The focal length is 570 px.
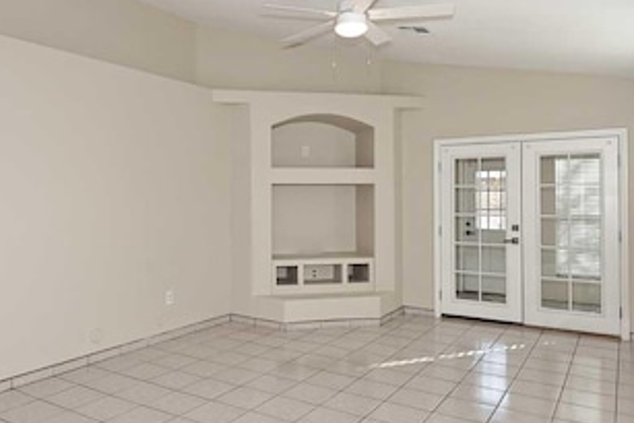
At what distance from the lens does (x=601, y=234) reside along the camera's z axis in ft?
19.8

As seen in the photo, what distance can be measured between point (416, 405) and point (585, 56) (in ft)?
11.2

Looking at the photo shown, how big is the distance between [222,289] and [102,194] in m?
1.92

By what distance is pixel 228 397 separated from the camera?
404 centimetres

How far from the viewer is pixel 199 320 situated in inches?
230

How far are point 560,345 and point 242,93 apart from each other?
3.98 metres

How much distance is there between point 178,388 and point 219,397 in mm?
355

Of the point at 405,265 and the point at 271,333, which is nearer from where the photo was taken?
the point at 271,333

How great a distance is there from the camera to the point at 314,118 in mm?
6703

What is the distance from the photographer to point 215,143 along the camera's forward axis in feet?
19.7

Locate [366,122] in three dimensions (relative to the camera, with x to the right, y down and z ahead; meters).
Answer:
(0.52, -1.00, 6.41)

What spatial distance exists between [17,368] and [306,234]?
12.0 ft

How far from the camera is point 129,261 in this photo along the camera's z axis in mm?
4973

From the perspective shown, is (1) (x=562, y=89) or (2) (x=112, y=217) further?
(1) (x=562, y=89)

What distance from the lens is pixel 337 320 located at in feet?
20.4

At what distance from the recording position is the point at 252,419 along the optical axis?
3662 millimetres

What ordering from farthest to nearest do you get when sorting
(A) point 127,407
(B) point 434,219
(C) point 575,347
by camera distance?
(B) point 434,219, (C) point 575,347, (A) point 127,407

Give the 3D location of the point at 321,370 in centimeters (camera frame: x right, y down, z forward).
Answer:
(1, 129, 473)

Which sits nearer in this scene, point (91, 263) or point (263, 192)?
point (91, 263)

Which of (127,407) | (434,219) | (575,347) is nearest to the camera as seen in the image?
(127,407)

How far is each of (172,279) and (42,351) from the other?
150cm

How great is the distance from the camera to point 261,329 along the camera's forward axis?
600 centimetres

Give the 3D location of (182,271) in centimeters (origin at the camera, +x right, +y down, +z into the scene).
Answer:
(-136, 59, 562)
